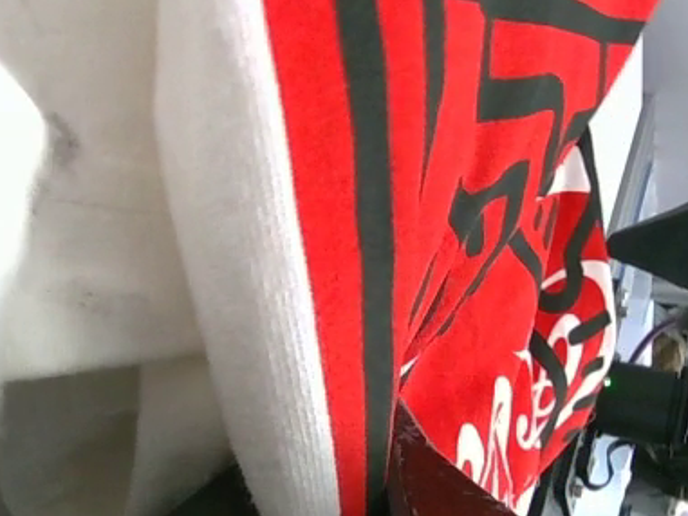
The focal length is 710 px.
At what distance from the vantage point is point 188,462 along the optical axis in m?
0.102

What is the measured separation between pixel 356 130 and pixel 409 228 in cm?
1.7

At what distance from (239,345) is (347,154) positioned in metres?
0.030

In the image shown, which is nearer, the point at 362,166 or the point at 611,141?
the point at 362,166

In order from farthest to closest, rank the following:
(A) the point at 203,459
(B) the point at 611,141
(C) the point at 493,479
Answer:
1. (B) the point at 611,141
2. (C) the point at 493,479
3. (A) the point at 203,459

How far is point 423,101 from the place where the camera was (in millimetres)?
110

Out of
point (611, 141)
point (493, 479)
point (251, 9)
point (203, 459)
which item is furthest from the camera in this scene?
point (611, 141)

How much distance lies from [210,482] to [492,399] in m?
0.132

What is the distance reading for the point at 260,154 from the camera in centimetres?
8.3

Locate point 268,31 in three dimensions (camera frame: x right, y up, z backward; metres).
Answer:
(-0.009, 0.026, -0.084)

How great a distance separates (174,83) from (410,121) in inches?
1.51

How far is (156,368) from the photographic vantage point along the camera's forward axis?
10.3 cm

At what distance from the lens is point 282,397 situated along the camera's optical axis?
8.2cm

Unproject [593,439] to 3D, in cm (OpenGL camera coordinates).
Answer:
(20.1, -14.6, -55.7)

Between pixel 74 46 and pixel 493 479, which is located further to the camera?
pixel 493 479

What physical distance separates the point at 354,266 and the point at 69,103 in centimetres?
4.2

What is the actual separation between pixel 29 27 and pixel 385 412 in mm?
66

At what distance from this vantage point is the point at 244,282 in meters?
0.083

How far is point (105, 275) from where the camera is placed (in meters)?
0.099

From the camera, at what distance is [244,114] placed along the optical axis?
82mm

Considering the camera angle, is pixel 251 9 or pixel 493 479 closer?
pixel 251 9

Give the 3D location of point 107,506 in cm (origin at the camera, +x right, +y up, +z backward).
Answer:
(-3.6, -3.7, -10.4)

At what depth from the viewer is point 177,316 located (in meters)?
0.100
